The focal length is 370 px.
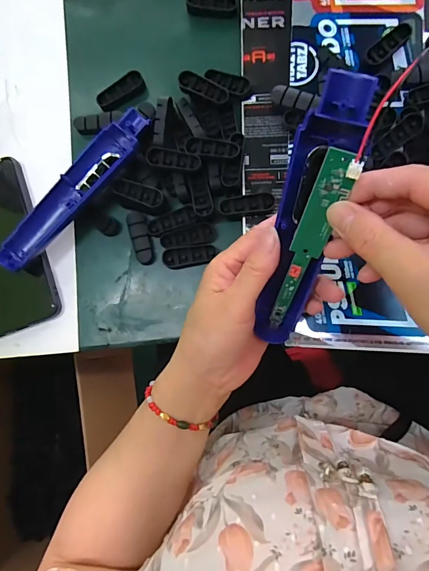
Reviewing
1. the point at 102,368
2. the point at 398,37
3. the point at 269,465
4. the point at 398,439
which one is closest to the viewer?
the point at 269,465

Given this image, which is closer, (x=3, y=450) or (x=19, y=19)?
(x=19, y=19)

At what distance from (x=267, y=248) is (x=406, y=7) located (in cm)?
28.2

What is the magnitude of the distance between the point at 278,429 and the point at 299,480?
75 millimetres

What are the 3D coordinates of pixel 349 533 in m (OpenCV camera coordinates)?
(0.070, 0.128, 0.193)

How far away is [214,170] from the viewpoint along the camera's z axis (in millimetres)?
325

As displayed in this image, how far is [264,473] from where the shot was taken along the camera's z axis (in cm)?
23.8

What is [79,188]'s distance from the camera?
0.332 m

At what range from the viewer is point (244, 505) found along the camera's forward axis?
0.213 meters

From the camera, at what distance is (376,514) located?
196 mm

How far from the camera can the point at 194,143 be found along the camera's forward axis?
0.325 metres

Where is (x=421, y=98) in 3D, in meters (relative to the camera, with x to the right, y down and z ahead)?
(0.179, -0.162, 0.318)

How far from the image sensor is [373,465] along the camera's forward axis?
0.849 ft

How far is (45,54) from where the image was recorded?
1.198ft

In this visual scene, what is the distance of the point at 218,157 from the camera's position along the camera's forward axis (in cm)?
32.2

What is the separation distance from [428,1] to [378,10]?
1.72 inches

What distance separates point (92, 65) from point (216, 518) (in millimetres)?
401

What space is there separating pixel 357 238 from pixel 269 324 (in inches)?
4.28

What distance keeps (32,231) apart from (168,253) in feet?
0.403

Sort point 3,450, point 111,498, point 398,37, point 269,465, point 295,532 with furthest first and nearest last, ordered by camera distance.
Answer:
point 3,450, point 398,37, point 111,498, point 269,465, point 295,532

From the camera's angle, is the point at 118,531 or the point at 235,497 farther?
the point at 118,531

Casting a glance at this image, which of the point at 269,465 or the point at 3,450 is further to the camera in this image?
the point at 3,450

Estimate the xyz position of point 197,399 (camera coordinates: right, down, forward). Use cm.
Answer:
(-1.2, 8.2, 26.7)
